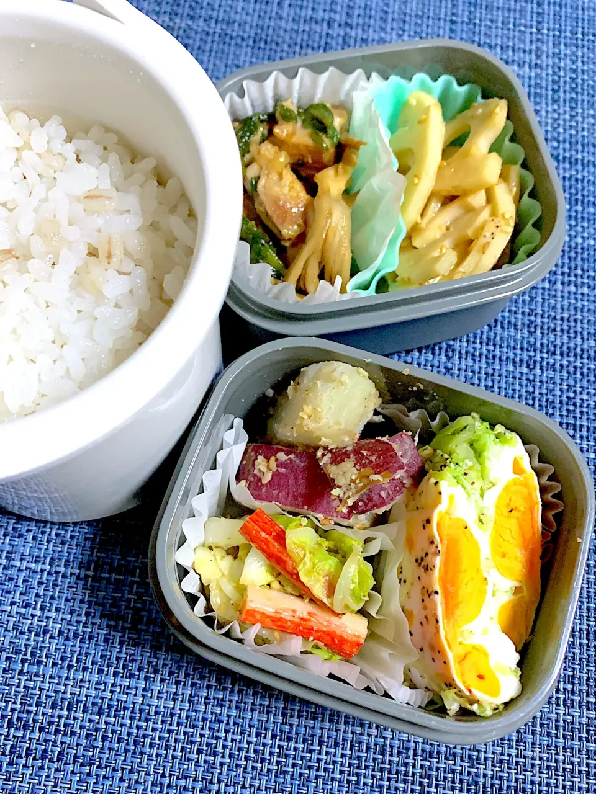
### Tell me which of the mint green silicone liner at (502, 146) and the white paper cup liner at (290, 647) is more distant from the lens.
the mint green silicone liner

### From this vantage point, how far off is the rounded rectangular lunch box at (422, 302)?
~308 millimeters

### What's the camera depth reading for point (274, 672)?
~276 millimeters

